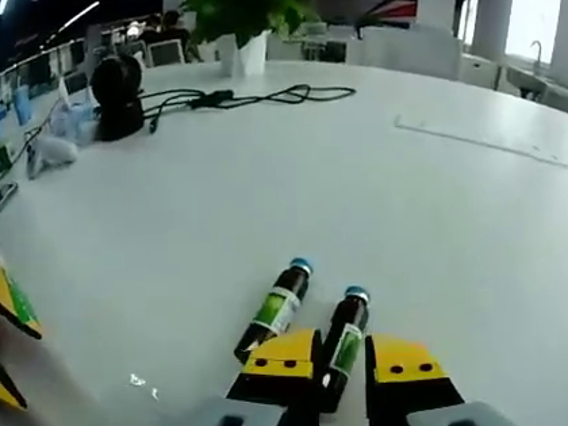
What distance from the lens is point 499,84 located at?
1799 millimetres

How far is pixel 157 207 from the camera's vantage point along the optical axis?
25.0 cm

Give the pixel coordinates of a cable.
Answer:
(233, 98)

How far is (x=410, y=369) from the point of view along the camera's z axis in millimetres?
75

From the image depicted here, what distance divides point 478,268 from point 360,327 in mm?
102

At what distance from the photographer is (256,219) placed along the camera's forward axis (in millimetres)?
226

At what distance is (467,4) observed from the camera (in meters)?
3.647

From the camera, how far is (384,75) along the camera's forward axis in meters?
0.743

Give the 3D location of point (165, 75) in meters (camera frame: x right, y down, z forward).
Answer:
(-0.491, -0.512, 0.957)

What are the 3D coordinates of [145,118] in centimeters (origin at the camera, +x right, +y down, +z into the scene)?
(-27.3, -16.9, 47.8)

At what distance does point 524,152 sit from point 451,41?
3.552ft

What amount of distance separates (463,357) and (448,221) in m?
0.123

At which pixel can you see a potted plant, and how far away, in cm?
(241,11), 58.4 cm

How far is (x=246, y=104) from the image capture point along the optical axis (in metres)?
0.494

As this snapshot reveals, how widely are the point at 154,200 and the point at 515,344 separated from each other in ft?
1.007

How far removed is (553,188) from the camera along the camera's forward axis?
0.746ft

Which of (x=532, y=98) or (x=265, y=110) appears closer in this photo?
(x=265, y=110)

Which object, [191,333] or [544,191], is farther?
[544,191]

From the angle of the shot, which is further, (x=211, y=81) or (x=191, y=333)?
(x=211, y=81)
